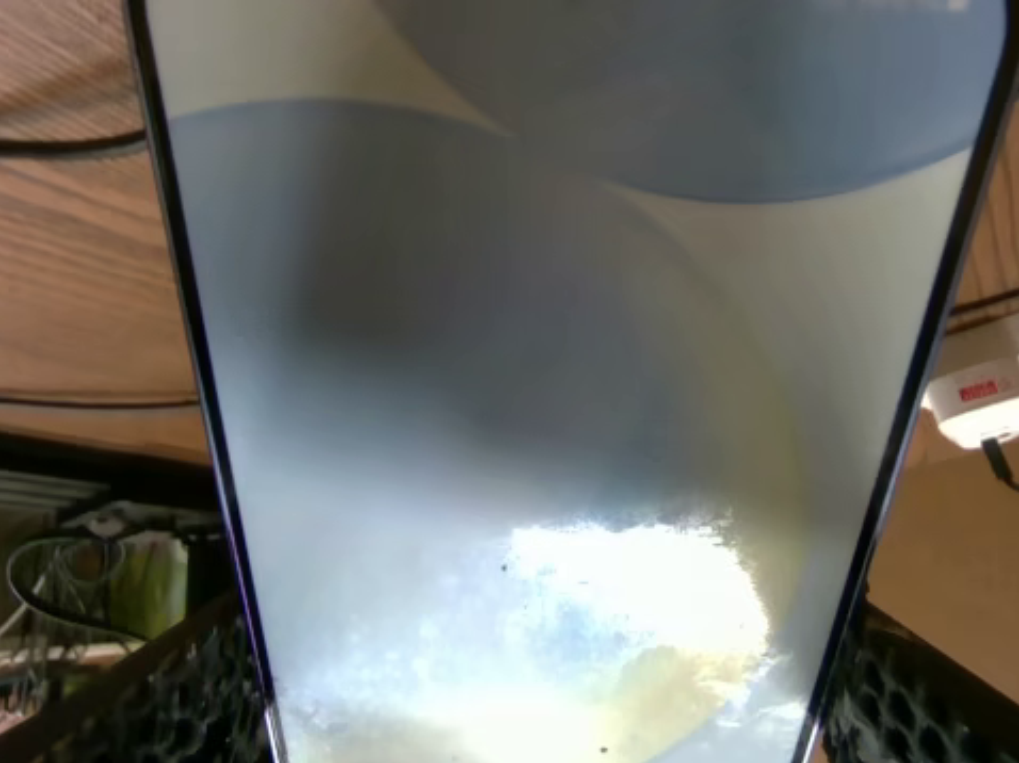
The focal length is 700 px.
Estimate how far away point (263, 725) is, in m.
0.09
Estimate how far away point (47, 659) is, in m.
1.17
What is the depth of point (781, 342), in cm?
6.8
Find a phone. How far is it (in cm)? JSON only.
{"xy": [570, 224], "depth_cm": 6.4}
